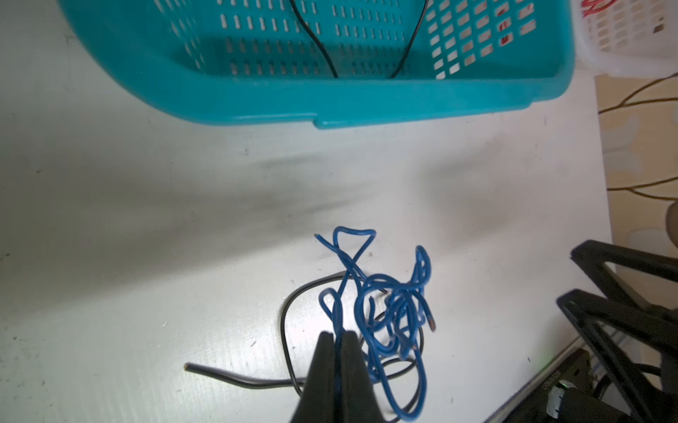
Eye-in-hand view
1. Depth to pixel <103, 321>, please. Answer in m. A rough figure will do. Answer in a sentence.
The camera is separated from pixel <103, 321> by 0.14 m.
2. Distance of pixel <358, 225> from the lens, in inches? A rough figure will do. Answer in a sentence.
Along the camera's viewing axis, pixel <358, 225> is 8 in out.
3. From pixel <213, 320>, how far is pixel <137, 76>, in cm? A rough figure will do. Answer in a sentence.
The distance of pixel <213, 320> from pixel <137, 76> is about 15 cm.
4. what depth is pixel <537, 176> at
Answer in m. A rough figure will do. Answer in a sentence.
In camera coordinates, pixel <537, 176> has a depth of 0.32 m.
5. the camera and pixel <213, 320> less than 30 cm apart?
yes
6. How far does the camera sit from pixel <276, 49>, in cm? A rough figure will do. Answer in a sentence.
Seen from the camera, pixel <276, 49> lies at a depth of 18 cm.
